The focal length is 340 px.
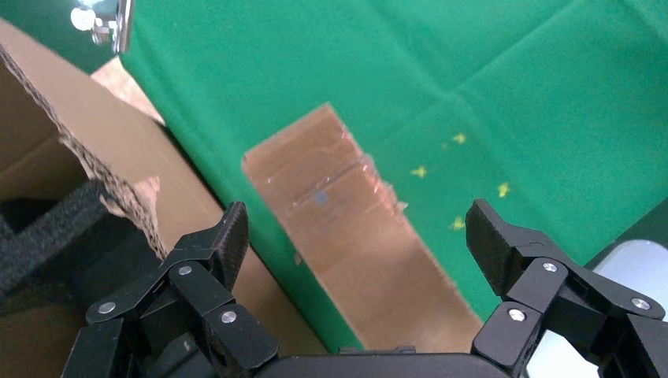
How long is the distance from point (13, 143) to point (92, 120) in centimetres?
21.1

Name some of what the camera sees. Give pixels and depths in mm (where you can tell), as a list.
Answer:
- carton [79, 150]
- box [354, 235]: 155 mm

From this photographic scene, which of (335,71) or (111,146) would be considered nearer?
(111,146)

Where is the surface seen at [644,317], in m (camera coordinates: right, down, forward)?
(0.078, 0.031, 0.085)

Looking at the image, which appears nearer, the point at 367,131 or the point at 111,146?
the point at 111,146

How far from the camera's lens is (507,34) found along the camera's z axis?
420mm

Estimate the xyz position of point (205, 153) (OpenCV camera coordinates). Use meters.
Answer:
(-0.149, -0.045, 0.394)

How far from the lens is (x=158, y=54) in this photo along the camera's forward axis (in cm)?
39.7

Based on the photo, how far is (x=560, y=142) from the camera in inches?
16.49

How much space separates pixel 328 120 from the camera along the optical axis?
162 mm

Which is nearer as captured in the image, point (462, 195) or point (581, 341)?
point (581, 341)

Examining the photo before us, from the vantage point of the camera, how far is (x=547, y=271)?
0.10 metres

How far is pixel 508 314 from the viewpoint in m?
0.08

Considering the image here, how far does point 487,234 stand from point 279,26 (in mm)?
364

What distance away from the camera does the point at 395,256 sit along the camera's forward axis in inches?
6.07

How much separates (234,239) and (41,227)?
0.34m

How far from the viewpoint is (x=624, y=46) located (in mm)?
428

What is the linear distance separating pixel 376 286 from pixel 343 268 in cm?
1.7
